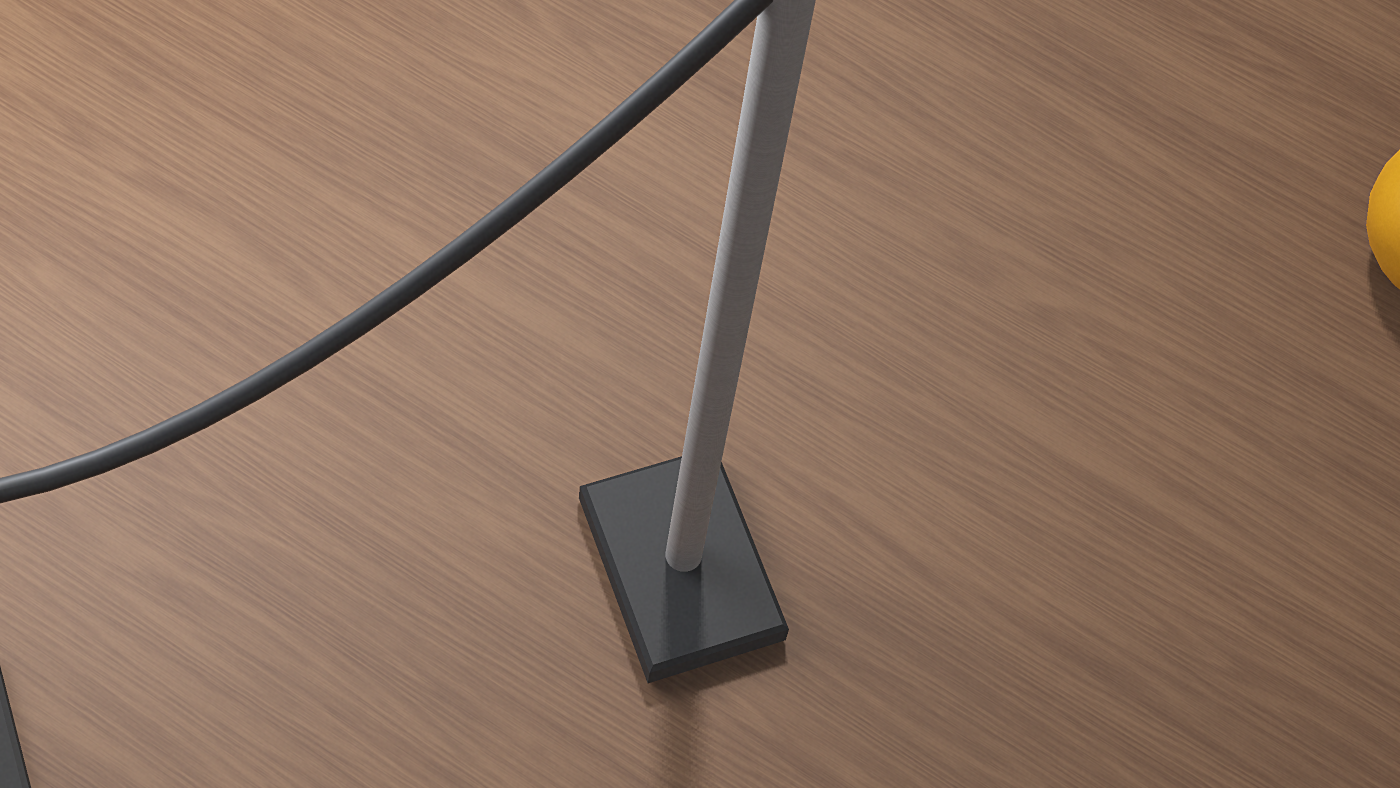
> The surface at (348,526) — depth?
0.946 metres
> Estimate how far from the lens the surface at (371,316) is.
0.688 metres
> Depth to the surface at (136,442), please.
0.707 metres
